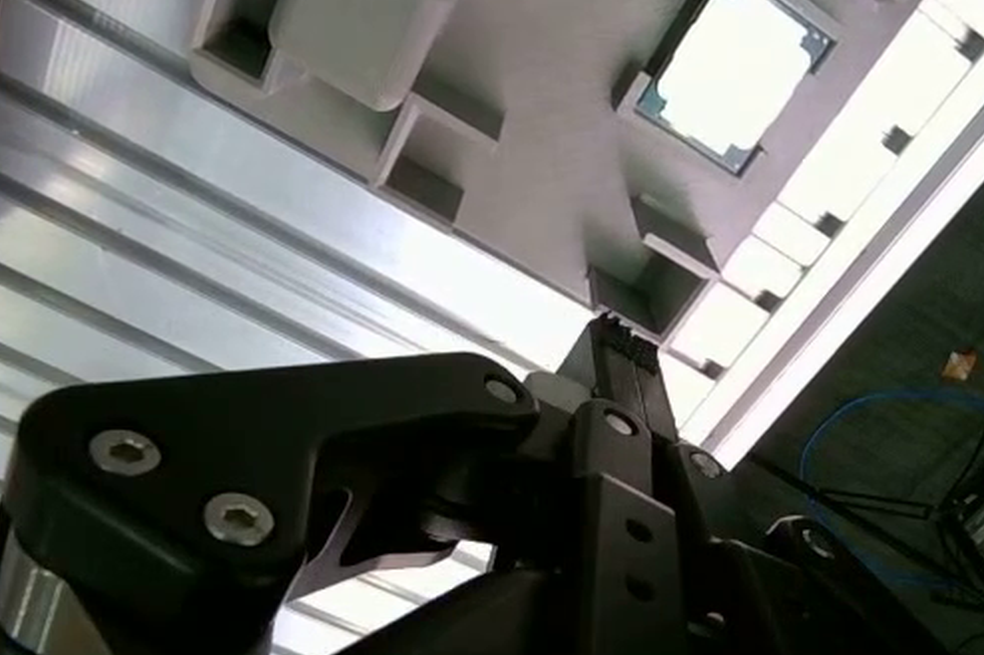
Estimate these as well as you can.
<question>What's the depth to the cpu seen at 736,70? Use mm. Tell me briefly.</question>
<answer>From the lens, the cpu seen at 736,70 is about 272mm away.</answer>
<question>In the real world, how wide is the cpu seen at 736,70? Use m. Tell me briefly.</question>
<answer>The cpu seen at 736,70 measures 0.044m across.</answer>
